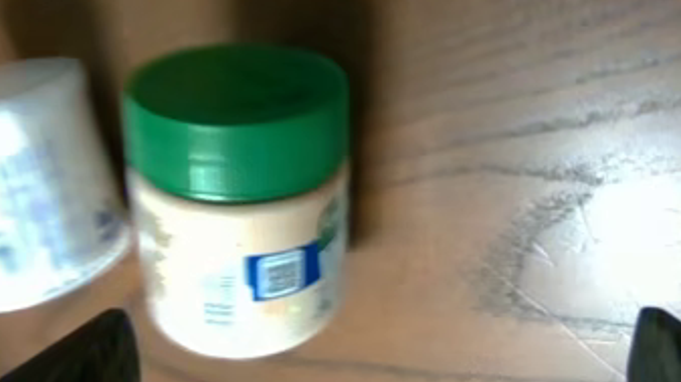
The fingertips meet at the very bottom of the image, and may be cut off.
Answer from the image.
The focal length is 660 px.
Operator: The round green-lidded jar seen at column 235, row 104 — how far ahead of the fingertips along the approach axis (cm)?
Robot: 9.5 cm
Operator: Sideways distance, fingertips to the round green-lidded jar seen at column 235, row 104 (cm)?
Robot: 3.9 cm to the left
